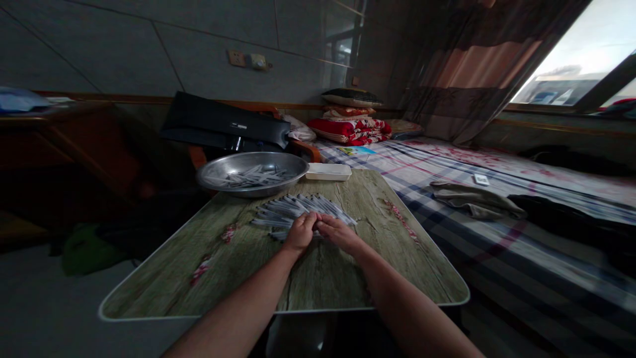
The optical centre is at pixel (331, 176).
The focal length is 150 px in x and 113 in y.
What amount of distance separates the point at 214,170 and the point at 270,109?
954mm

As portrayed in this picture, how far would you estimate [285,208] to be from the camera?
0.489 meters

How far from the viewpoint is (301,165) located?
0.668 meters

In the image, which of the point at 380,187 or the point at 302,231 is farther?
the point at 380,187

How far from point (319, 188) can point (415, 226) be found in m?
0.370

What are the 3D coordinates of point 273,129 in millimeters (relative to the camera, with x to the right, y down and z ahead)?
(-419, -454, 1124)

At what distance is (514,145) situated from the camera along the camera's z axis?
61.30 inches

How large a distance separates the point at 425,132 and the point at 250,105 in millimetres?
1892

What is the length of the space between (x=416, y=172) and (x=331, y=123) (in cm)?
76.7

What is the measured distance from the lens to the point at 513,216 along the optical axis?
0.585 metres

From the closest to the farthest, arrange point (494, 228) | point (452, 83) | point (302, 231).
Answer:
1. point (302, 231)
2. point (494, 228)
3. point (452, 83)

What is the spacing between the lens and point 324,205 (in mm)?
506

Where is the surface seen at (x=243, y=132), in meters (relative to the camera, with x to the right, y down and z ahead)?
(-0.556, -0.369, 0.981)

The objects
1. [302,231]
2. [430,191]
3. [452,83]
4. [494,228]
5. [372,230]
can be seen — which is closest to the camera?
[302,231]

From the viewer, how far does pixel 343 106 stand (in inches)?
50.30

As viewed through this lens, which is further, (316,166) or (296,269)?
(316,166)

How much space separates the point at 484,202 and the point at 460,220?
0.146 m

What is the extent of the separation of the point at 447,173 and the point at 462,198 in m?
0.380

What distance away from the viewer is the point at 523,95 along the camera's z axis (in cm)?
297.2

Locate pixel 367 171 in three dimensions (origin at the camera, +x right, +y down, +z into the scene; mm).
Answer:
(190, -35, 812)

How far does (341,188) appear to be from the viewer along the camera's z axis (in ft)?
2.102

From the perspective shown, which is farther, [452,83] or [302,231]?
[452,83]

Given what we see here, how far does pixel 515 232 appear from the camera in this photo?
0.528 metres
